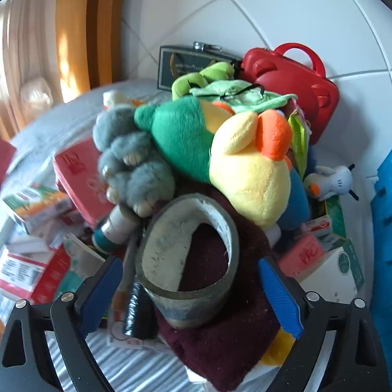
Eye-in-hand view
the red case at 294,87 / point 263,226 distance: 0.417 m
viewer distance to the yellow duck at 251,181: 0.148 m
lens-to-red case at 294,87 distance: 0.369 m
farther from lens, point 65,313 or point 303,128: point 303,128
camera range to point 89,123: 0.417 m
